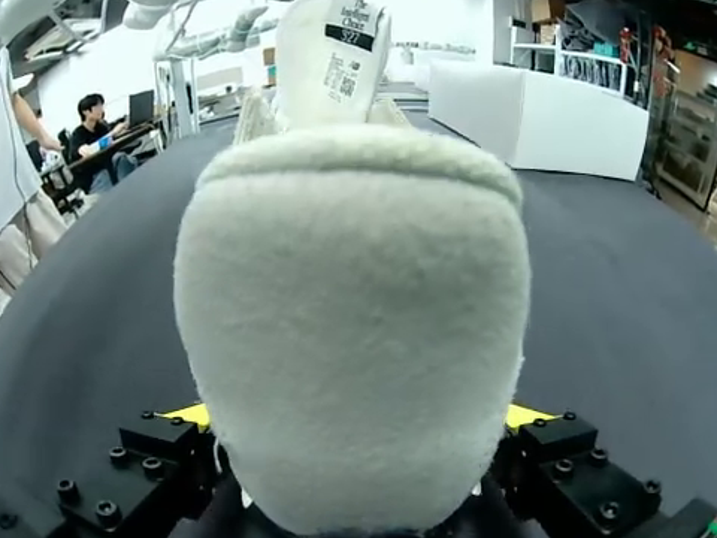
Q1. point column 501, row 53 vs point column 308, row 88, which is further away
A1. point column 501, row 53

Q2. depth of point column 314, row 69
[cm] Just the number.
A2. 14.6

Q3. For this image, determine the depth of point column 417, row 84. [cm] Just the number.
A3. 147.5

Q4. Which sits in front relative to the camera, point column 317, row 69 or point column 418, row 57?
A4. point column 317, row 69

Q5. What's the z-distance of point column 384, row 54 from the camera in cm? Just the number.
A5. 12.4

